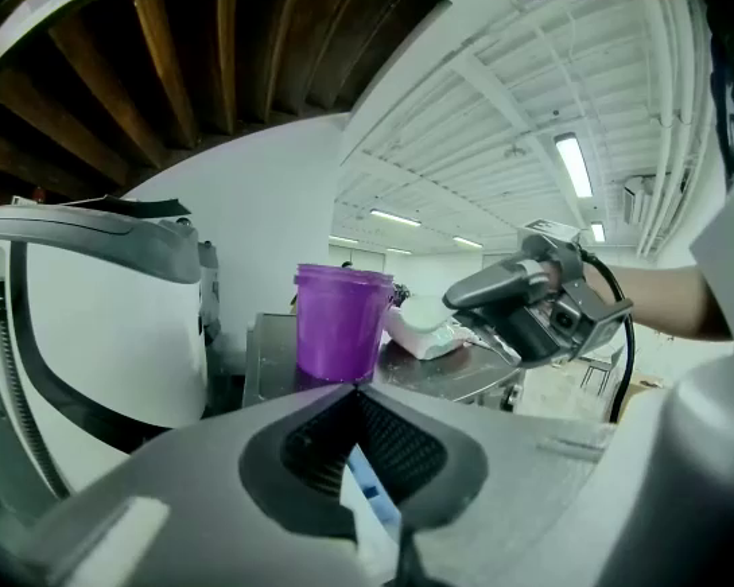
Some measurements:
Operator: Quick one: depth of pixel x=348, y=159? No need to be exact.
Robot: 2.08 meters
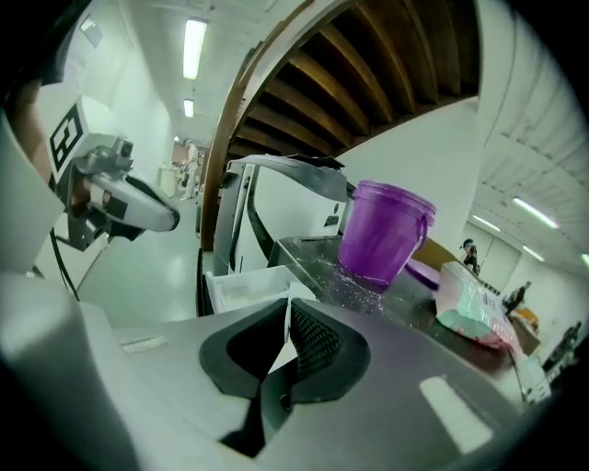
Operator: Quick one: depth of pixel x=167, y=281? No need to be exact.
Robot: 0.93 meters
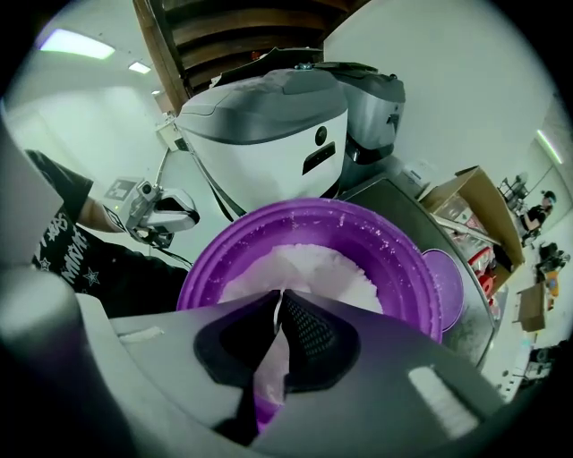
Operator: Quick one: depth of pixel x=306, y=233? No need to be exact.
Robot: 0.13 meters
